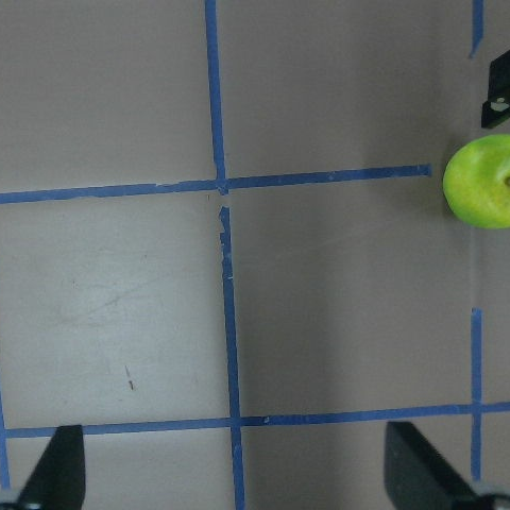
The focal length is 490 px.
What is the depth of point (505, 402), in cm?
48.6
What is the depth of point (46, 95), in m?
0.461
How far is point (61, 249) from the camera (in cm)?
47.8
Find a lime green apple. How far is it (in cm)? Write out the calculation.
Location: (486, 180)
Opposite edges: (486, 136), (486, 227)
Size in pixels = 227 - 136 = 91 px
Real size ≈ 7.6 cm
Depth = focal length * real size / size in pixels = 490 * 7.6 / 91 = 40.9 cm
